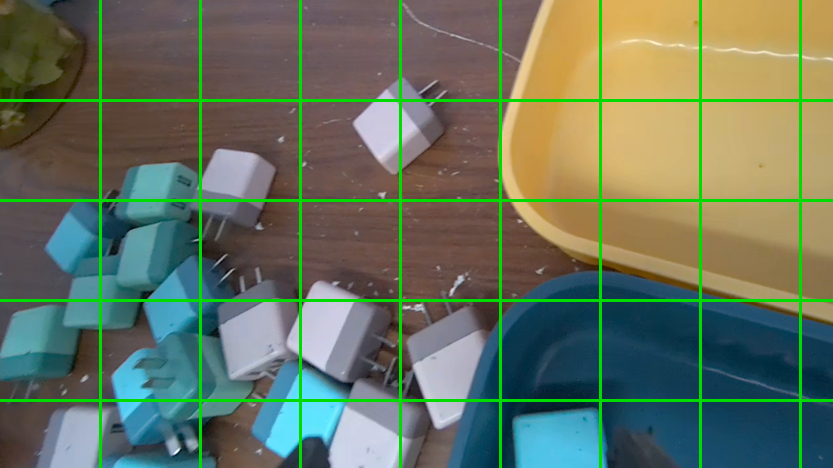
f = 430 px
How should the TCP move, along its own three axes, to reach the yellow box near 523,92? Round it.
right by 3cm / up by 4cm / forward by 17cm
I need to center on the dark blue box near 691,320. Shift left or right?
right
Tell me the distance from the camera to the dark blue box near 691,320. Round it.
approx. 18cm
